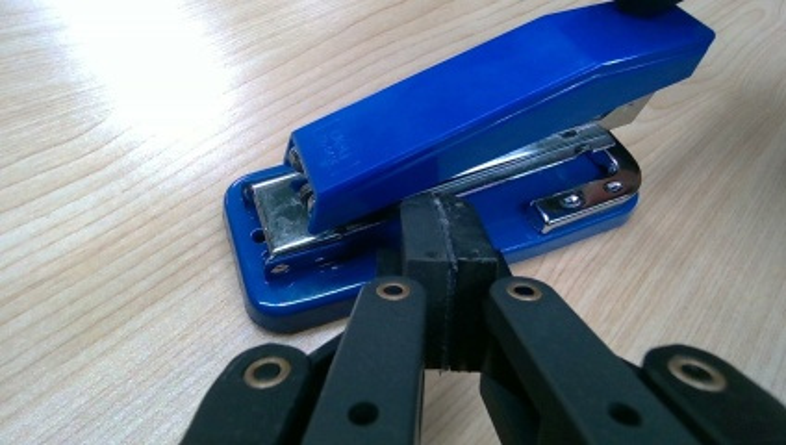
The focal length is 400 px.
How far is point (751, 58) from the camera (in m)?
0.212
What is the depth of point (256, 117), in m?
0.151
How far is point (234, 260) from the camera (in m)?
0.112
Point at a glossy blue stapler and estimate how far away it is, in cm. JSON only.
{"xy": [484, 130], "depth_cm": 9.3}
